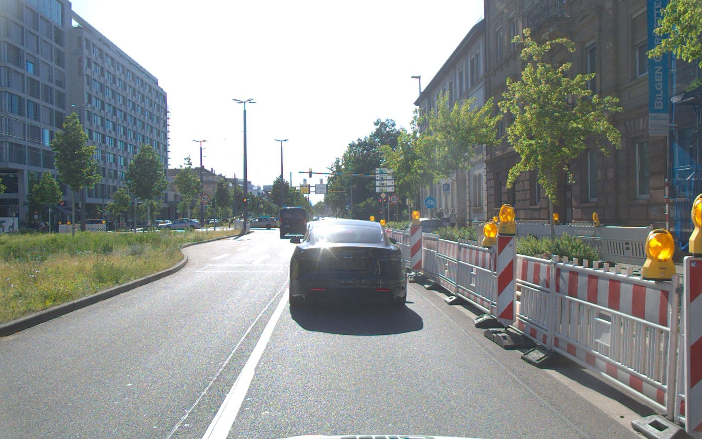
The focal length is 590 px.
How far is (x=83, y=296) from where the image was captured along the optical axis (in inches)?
396

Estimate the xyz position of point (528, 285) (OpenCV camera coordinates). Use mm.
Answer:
(2110, 810, 7245)

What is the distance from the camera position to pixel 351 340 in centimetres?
730

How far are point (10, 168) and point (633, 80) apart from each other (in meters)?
78.9

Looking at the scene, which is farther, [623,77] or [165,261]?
[623,77]

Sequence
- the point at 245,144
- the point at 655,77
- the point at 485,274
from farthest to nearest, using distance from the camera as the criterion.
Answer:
1. the point at 245,144
2. the point at 655,77
3. the point at 485,274

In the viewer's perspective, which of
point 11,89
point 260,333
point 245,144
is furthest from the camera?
point 11,89

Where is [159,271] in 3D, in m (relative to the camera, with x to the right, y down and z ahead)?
(-4.75, 1.28, 14.22)

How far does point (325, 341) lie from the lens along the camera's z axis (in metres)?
7.21

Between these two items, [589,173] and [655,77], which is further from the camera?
[589,173]

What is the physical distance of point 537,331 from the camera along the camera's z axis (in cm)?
692

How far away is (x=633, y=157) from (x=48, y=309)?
55.8 feet

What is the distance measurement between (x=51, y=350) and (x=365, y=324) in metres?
4.02

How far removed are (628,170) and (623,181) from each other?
421 mm

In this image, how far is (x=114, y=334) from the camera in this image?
7583 millimetres

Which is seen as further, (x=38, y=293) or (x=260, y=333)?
(x=38, y=293)

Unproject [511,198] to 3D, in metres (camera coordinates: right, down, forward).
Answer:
(8.18, -0.89, 31.19)

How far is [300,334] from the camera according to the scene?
762cm

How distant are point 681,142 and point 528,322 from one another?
8.71 m

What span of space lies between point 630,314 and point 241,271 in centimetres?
1241

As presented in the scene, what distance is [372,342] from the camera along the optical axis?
7.33 metres

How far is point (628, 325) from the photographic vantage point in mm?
5025

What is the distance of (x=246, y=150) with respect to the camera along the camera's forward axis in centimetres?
5754
